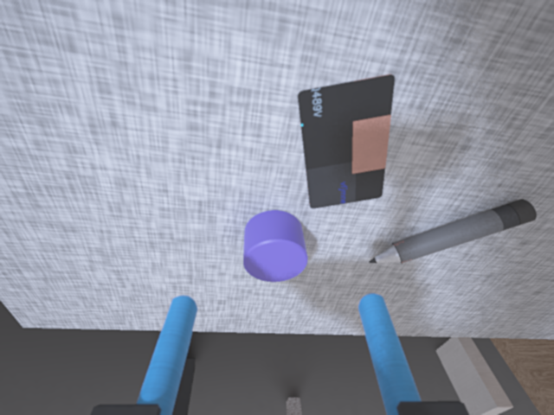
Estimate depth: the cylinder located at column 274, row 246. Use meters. 0.180m
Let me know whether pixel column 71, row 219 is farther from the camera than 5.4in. Yes
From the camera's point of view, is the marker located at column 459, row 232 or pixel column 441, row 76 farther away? The marker located at column 459, row 232
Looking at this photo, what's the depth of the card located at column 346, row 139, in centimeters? 16.9cm
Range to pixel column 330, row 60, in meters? 0.141m
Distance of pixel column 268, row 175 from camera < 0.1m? No
